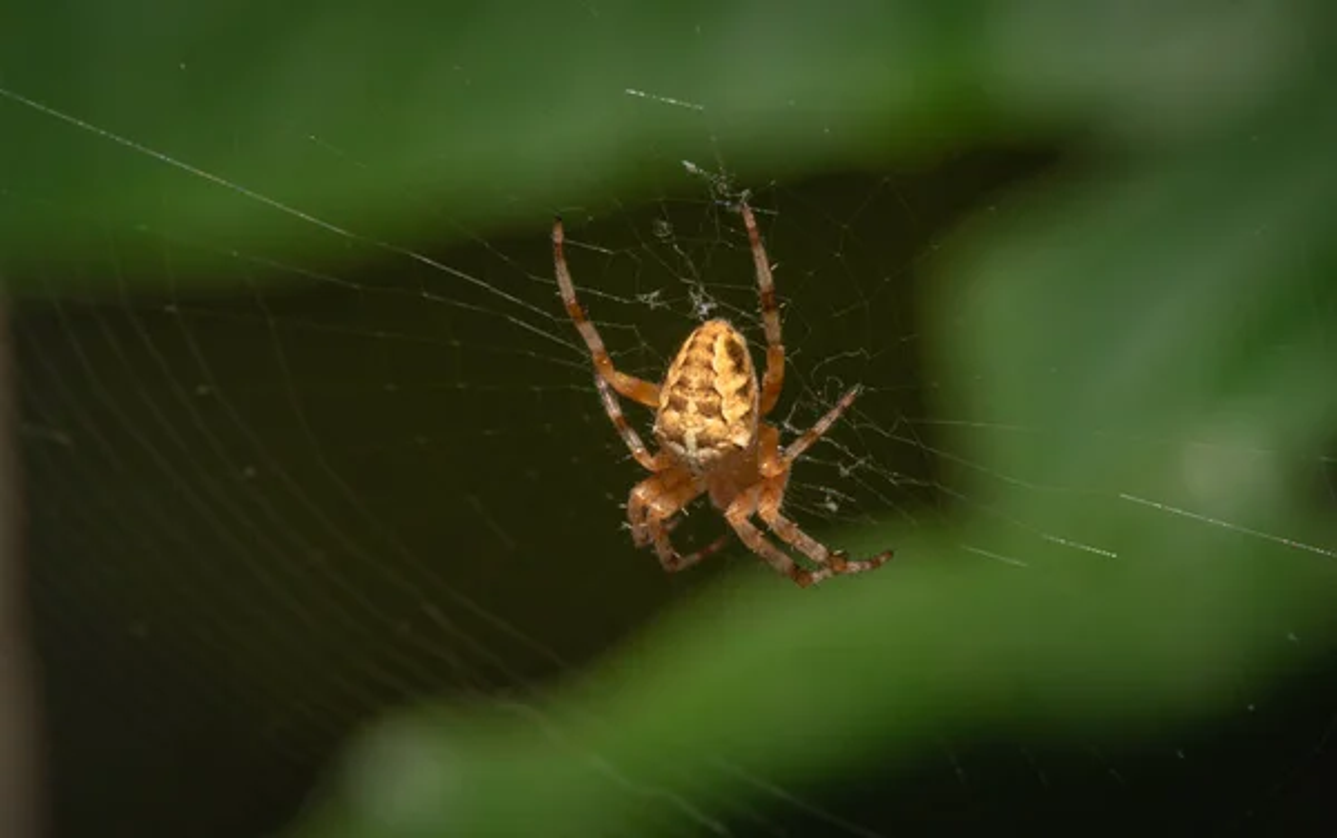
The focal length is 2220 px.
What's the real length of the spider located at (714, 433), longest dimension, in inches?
1.0
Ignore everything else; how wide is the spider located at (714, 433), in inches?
0.6
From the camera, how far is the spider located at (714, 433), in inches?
4.9
